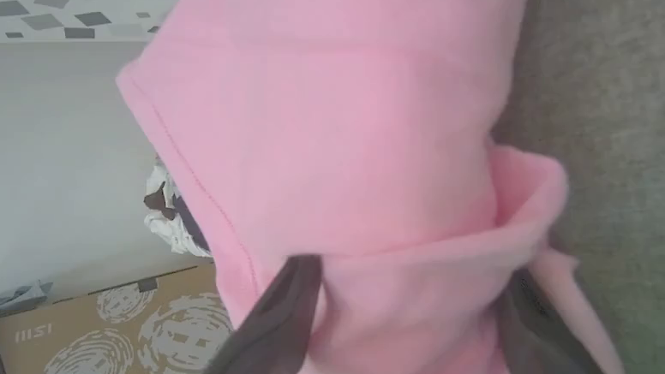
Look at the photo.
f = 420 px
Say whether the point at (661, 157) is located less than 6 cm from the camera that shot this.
No
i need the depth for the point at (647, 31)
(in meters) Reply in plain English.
The point at (647, 31) has a depth from the camera of 0.078 m.
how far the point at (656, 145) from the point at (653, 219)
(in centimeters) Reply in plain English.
Measured in 3D, the distance from the point at (656, 145) to the point at (653, 219) is 1.6 cm.
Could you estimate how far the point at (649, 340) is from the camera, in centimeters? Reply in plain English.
In camera coordinates, the point at (649, 340) has a depth of 8.5 cm.
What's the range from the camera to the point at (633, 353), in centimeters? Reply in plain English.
The point at (633, 353) has a depth from the camera of 8.9 cm.
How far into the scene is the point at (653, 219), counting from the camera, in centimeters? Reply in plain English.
The range from the camera to the point at (653, 219) is 8.1 cm.
